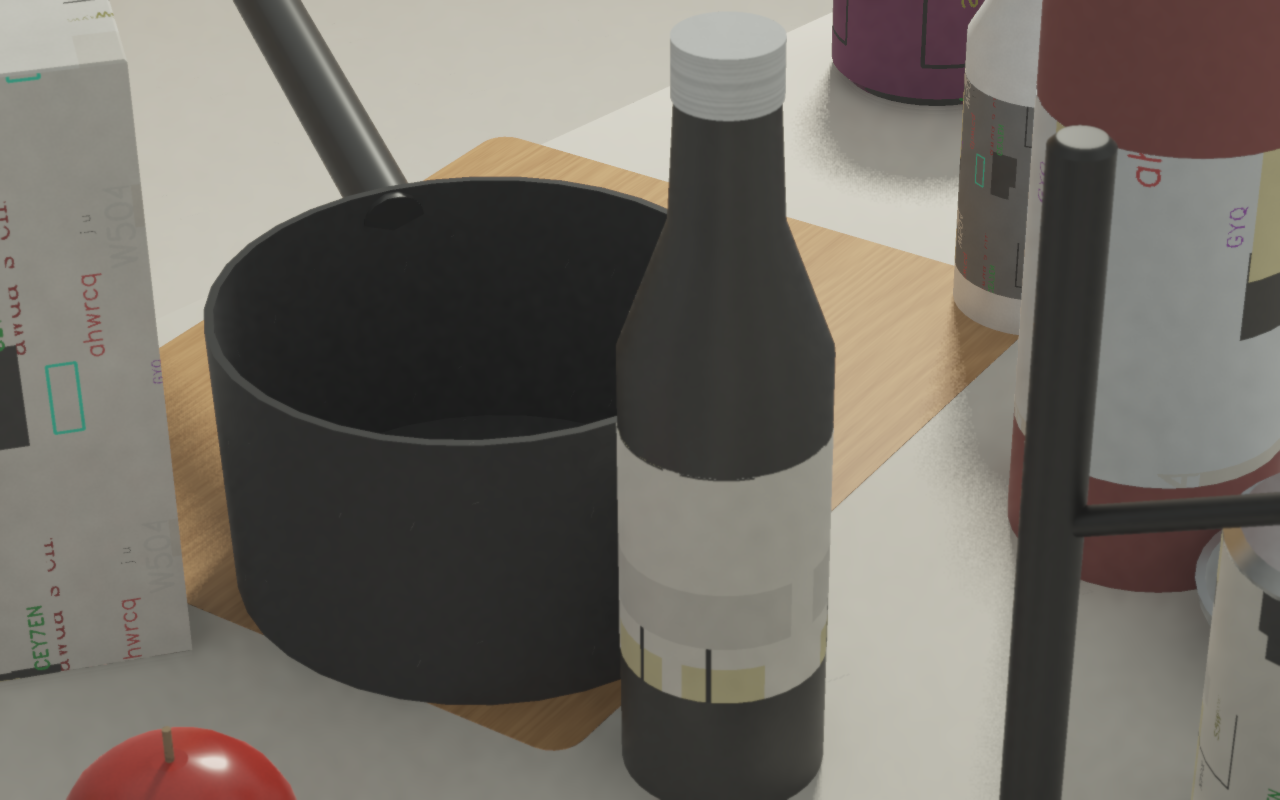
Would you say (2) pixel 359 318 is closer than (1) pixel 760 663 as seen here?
No

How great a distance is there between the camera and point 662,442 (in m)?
0.773

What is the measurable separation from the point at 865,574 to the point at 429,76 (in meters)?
1.838

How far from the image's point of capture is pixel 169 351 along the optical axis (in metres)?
1.060

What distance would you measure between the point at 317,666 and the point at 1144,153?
295 mm

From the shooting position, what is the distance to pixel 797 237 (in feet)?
3.712

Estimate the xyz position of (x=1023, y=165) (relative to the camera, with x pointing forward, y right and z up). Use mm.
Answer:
(1029, 137, 84)

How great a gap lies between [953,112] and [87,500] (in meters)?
0.495

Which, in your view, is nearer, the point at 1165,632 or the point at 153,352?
the point at 153,352

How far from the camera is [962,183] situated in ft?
3.473

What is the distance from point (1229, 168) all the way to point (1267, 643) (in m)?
0.164

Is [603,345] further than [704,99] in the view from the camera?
Yes

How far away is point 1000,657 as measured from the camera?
89.6cm

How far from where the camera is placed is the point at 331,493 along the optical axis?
2.776 feet

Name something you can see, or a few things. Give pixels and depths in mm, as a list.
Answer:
- bottle (725, 448): 767 mm

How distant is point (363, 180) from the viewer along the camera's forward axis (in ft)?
3.178

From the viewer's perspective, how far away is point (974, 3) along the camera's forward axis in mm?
1203

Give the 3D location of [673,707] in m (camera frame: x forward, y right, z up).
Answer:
(0.817, 0.009, -0.087)
